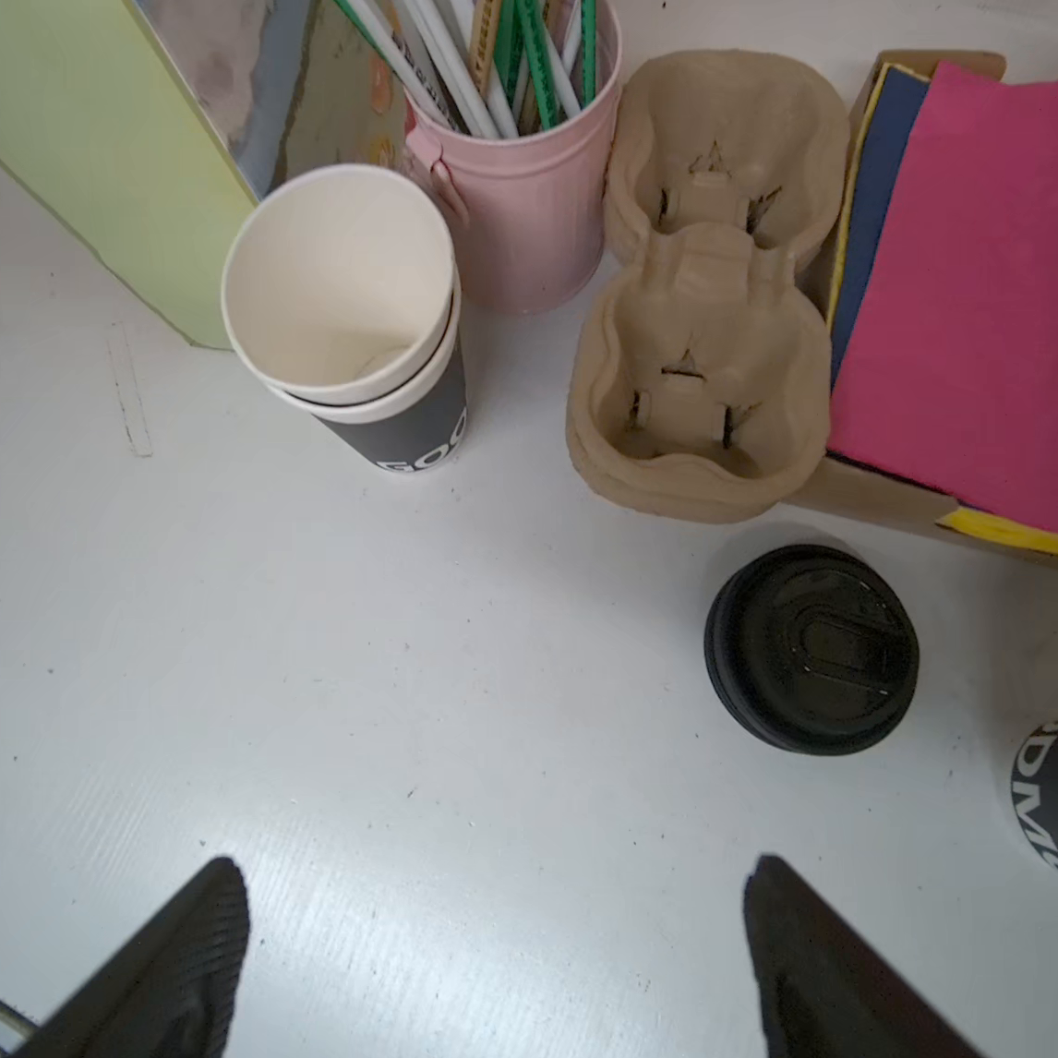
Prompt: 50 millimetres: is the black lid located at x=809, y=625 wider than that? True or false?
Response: true

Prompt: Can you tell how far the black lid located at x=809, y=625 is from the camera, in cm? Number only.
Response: 27.9

